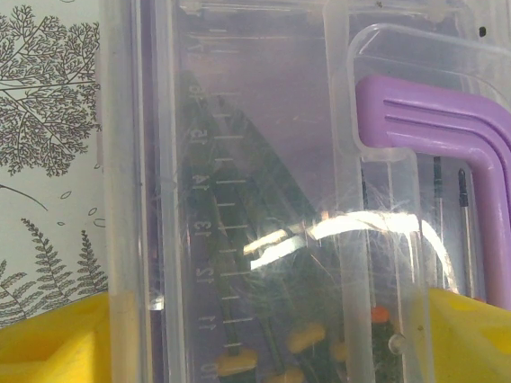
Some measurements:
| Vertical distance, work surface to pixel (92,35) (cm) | 0.0 |
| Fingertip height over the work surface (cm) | 10.7 |
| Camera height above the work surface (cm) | 19.9 |
